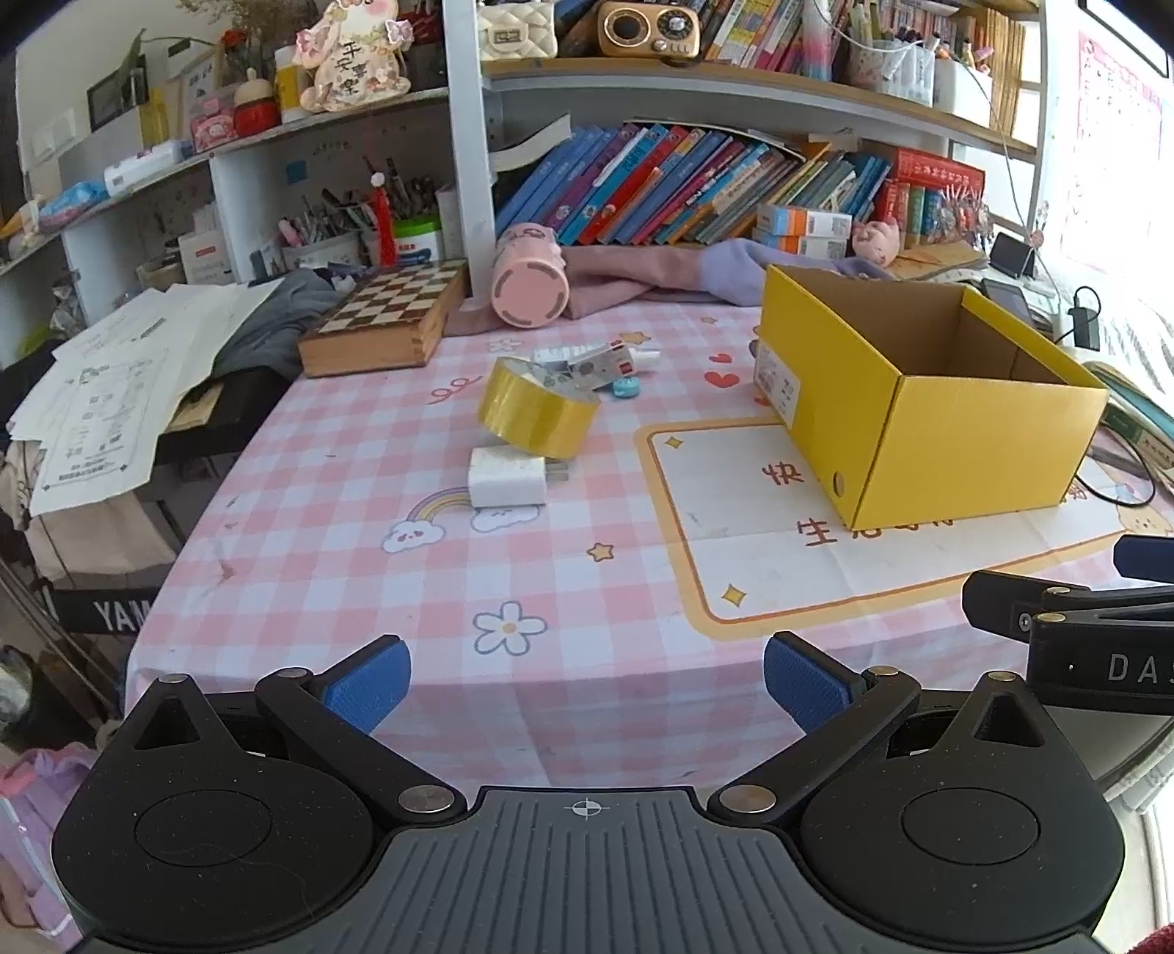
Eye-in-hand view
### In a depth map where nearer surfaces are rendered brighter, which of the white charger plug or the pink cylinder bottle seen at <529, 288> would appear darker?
the pink cylinder bottle

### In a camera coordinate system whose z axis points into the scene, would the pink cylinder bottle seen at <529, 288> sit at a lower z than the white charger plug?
no

